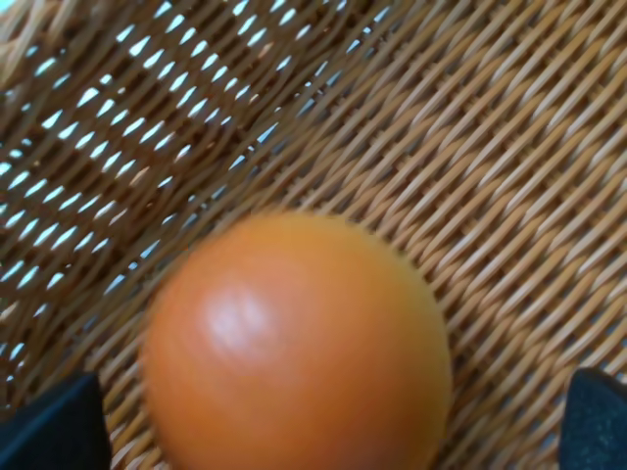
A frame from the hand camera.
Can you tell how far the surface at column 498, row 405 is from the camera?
Approximately 15.9 centimeters.

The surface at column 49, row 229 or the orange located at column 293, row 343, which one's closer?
The orange located at column 293, row 343.

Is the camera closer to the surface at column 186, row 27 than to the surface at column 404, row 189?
Yes.

